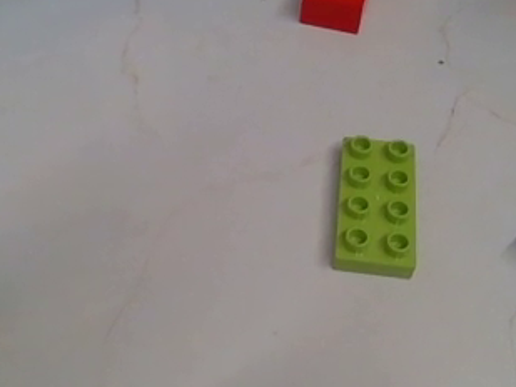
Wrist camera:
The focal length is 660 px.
Q1. So the gripper opens to 50 mm. Is the flat green brick at column 376, row 204 too wide for it?
A1. No

Q2. For horizontal centring in the photo, must the flat green brick at column 376, row 204 travel left or right?
A2. Left

